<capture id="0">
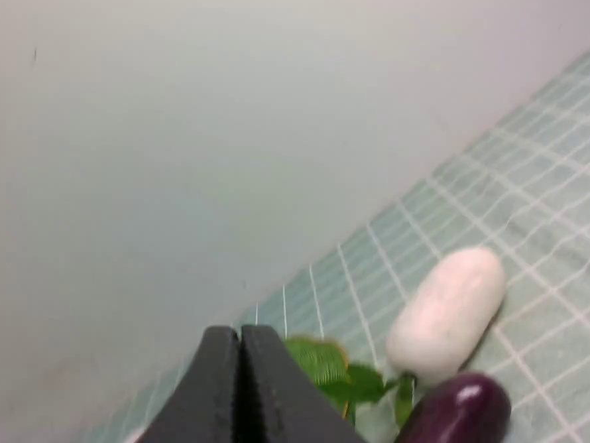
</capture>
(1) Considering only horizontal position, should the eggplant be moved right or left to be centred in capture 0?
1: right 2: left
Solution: 2
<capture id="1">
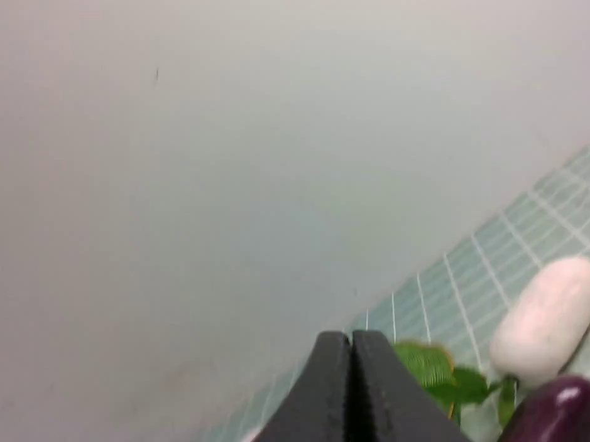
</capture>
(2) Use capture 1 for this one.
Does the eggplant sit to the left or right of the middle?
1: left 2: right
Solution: 2
